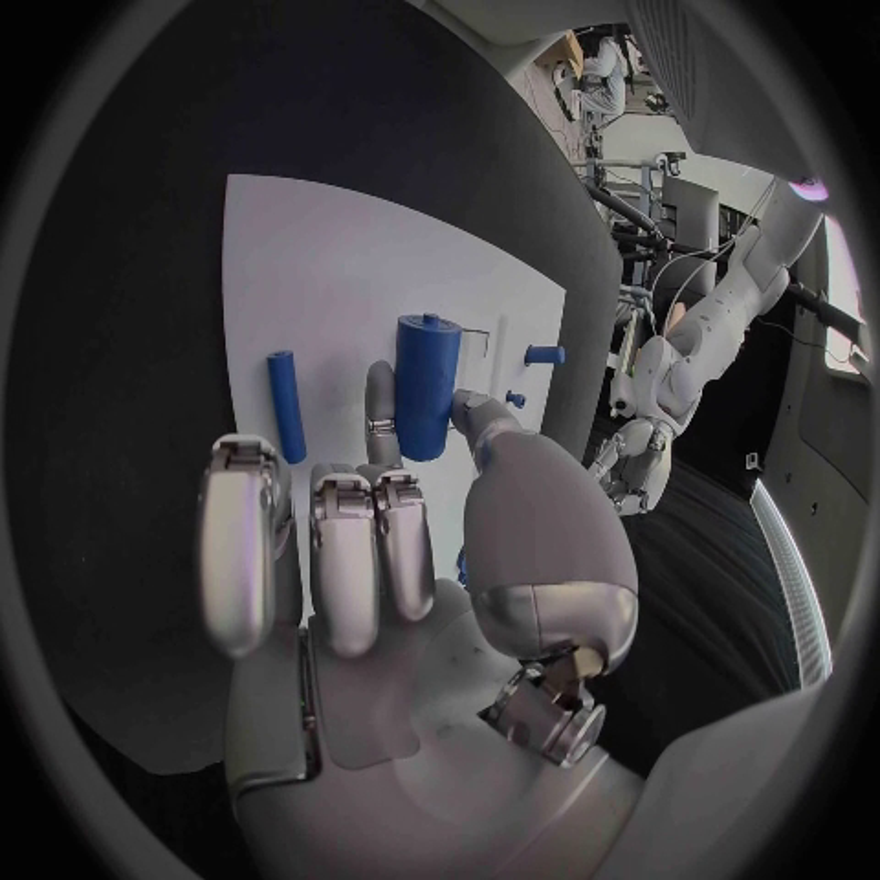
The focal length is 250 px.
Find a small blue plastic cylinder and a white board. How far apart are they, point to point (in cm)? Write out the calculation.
Small blue plastic cylinder: pixel (283, 374), depth ≈ 11.0 cm
White board: pixel (321, 274), depth ≈ 11.9 cm
Gap in the image plane ≈ 5.0 cm
Depth gap = 11.9 - 11.0 = 0.9 cm
Distance = sqrt(gap in the image plane^2 + depth gap^2) = sqrt(5.0^2 + 0.9^2) = 5.1 cm
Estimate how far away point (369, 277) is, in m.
0.138
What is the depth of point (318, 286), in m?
0.120
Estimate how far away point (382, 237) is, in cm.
13.4
